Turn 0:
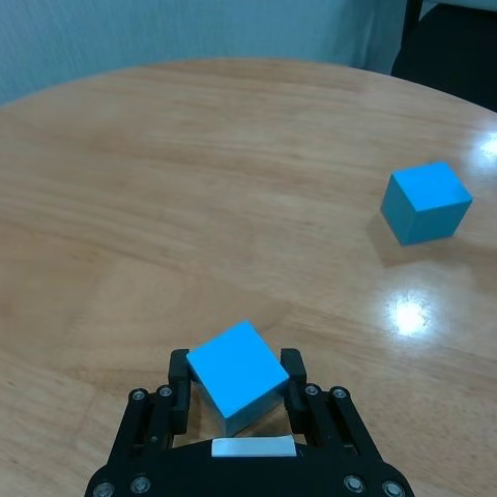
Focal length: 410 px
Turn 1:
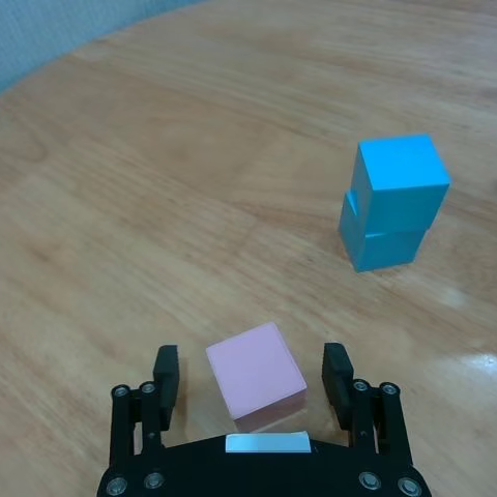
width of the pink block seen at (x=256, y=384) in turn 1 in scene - 30 mm
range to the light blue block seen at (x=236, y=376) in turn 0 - 157 mm
